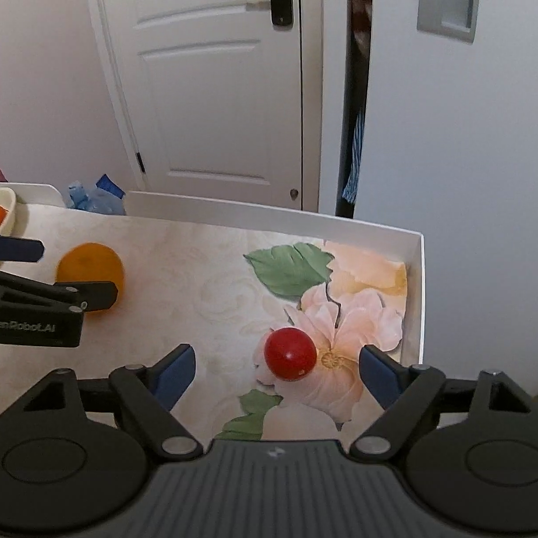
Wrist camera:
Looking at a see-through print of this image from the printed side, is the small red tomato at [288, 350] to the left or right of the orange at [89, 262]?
right
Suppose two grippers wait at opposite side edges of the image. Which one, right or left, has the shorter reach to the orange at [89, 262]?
left
